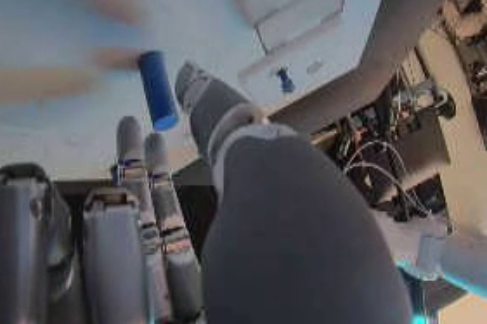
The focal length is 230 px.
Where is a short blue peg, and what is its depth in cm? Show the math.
Location: (155, 89)
Edge pixels: (149, 52), (167, 130)
Size in the image = √((167 − 149)² + (130 − 52)²) = 80 px
True size ≈ 4.3 cm
Depth = focal length × true size ÷ size in the image = 230 × 4.3 ÷ 80 = 12.4 cm
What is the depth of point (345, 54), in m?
0.26
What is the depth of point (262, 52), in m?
0.20
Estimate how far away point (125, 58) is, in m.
0.14
